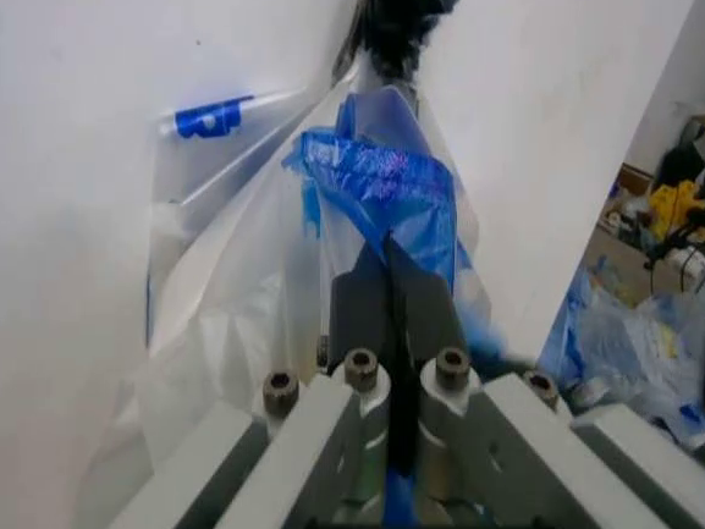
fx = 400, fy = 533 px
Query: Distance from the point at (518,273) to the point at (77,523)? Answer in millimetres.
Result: About 542 millimetres.
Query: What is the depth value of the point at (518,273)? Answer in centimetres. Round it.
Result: About 56 centimetres.
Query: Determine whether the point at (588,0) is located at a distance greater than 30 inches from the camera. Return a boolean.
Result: False
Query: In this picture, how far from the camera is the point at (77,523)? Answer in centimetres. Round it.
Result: About 32 centimetres.
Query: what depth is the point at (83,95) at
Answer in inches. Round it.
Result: About 9 inches.
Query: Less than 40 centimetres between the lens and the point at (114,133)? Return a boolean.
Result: True
